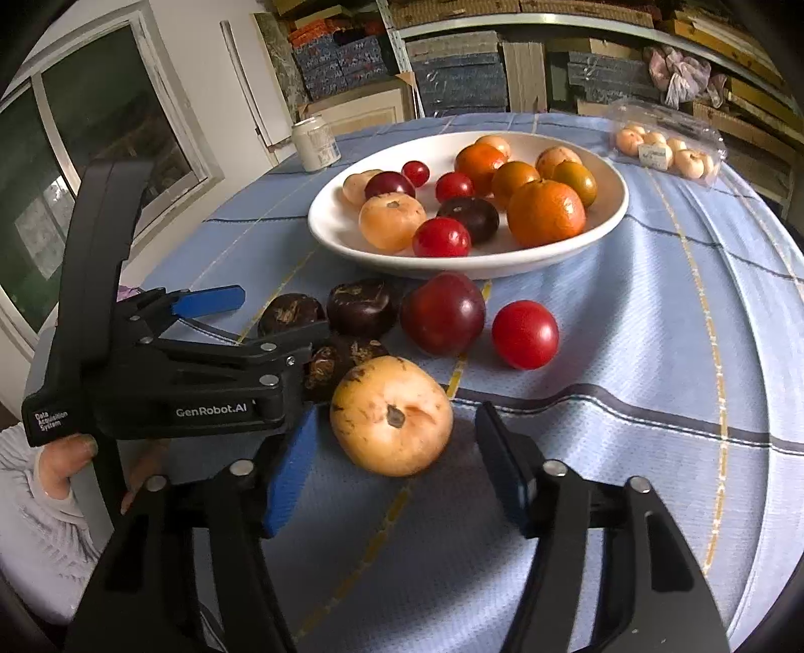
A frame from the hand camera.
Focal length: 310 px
Input: width of the dark red plum? Reply in plain English.
Output: Around 35 mm across.
Input: Which object lies further away from the lens, the pale drink can or the dark red plum? Reply in plain English.
Output: The pale drink can sits farther back.
Input: Between the white oval plate and the tan speckled fruit, which is at greater depth? Reply in plain English.
Output: The white oval plate is more distant.
Input: How far would I have to move to get from the white oval plate @ (503, 266) to the red tomato @ (525, 334) in a straight line? Reply in plain English.
Output: Somewhere around 37 mm.
